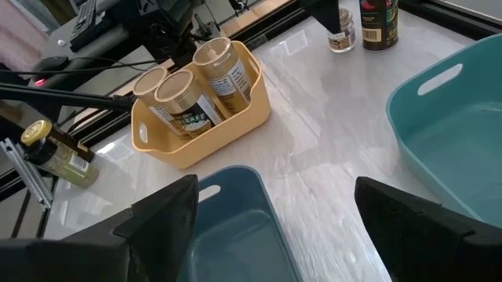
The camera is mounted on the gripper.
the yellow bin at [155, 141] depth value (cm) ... 40.2
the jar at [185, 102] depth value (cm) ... 32.5
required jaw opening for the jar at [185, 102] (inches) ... 2.1
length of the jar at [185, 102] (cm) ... 8.8
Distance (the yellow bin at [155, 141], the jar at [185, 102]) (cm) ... 11.4
